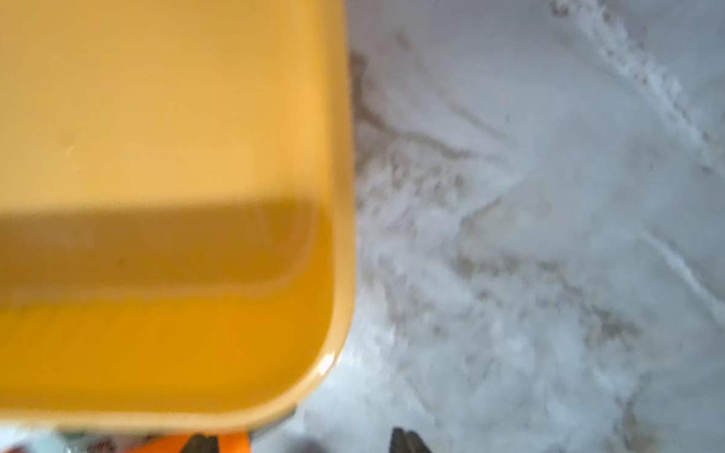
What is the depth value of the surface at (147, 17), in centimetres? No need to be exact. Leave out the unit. 15
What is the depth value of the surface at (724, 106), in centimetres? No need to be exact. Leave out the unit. 17
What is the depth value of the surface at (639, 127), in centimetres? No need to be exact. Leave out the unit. 17
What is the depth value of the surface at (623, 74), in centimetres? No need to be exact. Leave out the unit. 16
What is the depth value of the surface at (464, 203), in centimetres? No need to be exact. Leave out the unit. 18
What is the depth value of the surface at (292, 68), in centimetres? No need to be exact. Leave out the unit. 16
